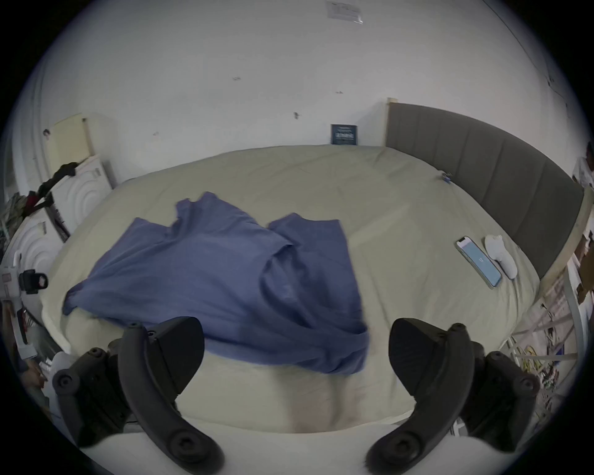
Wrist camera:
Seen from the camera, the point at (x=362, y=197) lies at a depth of 43.3 centimetres.
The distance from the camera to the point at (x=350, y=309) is 22.4 centimetres.
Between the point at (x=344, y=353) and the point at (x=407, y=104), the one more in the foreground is the point at (x=344, y=353).
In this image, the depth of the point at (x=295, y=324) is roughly 19.8 centimetres.
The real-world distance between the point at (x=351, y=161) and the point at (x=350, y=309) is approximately 61.3 centimetres.
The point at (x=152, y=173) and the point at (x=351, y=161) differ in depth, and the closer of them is the point at (x=351, y=161).
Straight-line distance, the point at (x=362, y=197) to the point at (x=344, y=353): 37.4 centimetres.
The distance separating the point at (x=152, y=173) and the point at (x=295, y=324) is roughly 136.6 centimetres.
